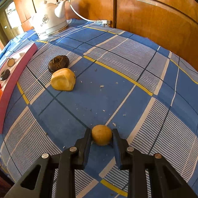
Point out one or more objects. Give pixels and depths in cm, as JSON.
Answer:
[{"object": "dark fruit", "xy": [58, 63], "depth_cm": 15.9}, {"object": "lumpy yellow fruit", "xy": [63, 79], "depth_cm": 14.0}, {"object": "small round yellow fruit", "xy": [102, 135], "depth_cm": 10.4}]

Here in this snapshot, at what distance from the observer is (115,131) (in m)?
0.109

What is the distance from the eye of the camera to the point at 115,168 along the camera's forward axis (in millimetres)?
96

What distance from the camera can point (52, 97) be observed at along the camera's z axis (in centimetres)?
15.1

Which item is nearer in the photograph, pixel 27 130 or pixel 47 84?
pixel 27 130

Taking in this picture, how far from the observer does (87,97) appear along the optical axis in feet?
0.482

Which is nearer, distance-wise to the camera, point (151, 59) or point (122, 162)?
point (122, 162)

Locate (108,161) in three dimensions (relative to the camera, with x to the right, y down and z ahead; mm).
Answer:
(11, 81, 101)

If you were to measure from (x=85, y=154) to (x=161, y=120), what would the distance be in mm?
123

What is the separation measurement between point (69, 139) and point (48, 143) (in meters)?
0.036

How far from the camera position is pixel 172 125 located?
117mm

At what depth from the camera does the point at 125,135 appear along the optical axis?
11.7cm

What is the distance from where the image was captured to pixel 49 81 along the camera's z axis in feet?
0.549

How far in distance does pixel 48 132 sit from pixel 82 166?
0.291 ft

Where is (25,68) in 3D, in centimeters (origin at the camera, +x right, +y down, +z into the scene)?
(-20.8, -9.0, 19.5)

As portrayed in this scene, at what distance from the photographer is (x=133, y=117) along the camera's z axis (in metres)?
0.128

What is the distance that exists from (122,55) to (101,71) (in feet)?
0.231
